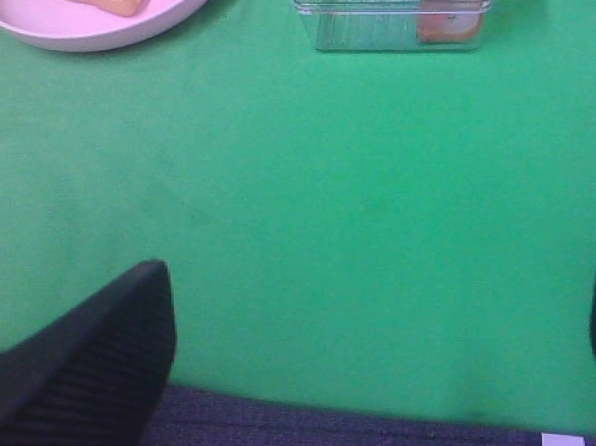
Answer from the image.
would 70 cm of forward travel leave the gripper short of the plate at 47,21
No
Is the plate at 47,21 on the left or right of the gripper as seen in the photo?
left
